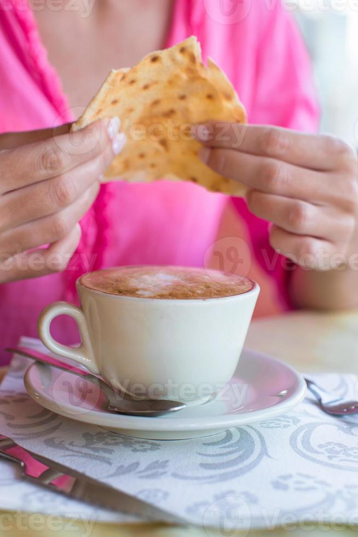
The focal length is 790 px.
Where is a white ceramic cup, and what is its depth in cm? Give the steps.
Pixel: (156, 341)
Edge pixels: (38, 331), (242, 346)
Size in pixels = sqrt((242 - 38)**2 + (346 - 331)**2) = 205 px
Physical size ~ 11.1 cm
Distance from the camera = focal length * physical size / size in pixels = 790 * 11.1 / 205 = 42.8 cm
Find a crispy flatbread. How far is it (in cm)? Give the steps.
Pixel: (167, 115)
Edge pixels: (161, 178), (174, 46)
Size in pixels = sqrt((174 - 161)**2 + (178 - 46)**2) = 133 px
Physical size ~ 9.4 cm
Distance from the camera = focal length * physical size / size in pixels = 790 * 9.4 / 133 = 55.8 cm
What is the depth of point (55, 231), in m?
0.528
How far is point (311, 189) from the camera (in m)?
0.561
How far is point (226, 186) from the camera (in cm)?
60.1
